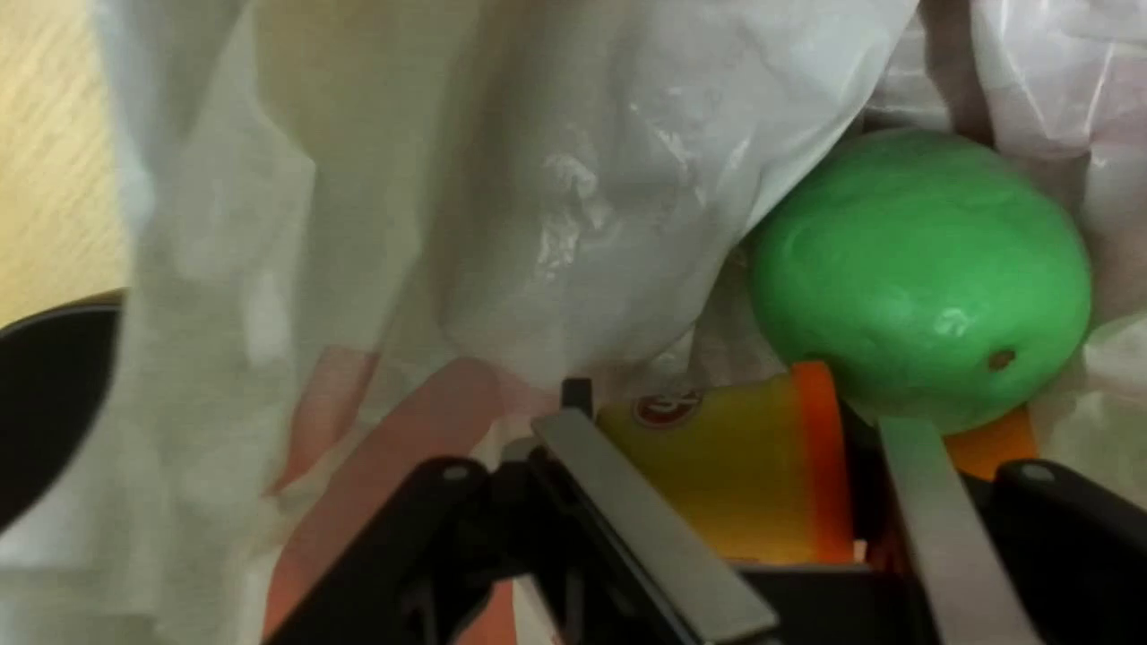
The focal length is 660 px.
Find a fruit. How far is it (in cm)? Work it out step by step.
Position in the image: (922, 277)
Edge pixels: (801, 182), (1042, 384)
Span in the image = √((1042 - 801)² + (384 - 182)²) = 314 px
Real span ≈ 7.5 cm
Distance = focal length · real span / span in the image = 660 · 7.5 / 314 = 15.8 cm
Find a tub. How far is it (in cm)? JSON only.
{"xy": [721, 470], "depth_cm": 12.7}
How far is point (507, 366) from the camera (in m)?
0.185
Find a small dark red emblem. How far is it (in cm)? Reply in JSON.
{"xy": [664, 408], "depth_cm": 14.0}
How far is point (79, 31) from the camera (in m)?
0.207
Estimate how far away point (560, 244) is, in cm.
17.1
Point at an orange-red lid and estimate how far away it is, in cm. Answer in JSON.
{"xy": [825, 461], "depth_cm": 12.4}
